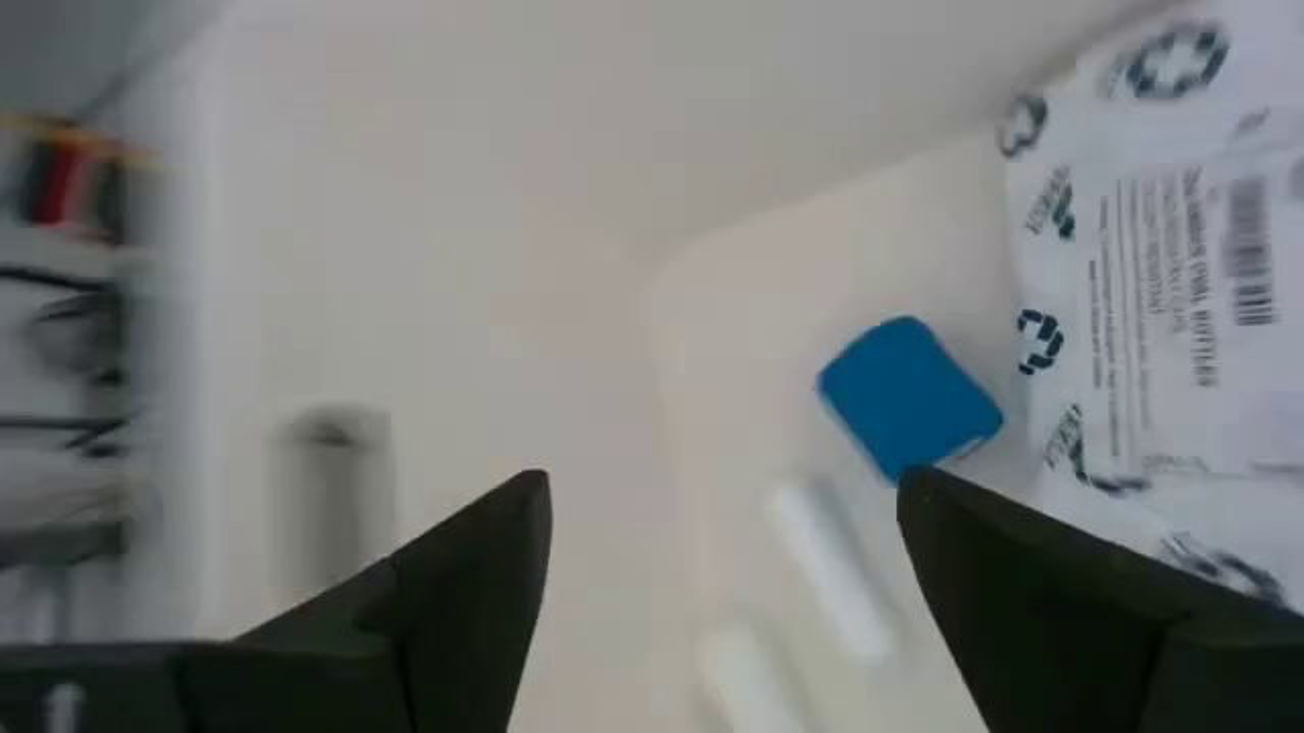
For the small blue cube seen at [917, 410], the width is four centimetres.
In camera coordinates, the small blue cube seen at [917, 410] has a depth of twenty-four centimetres.
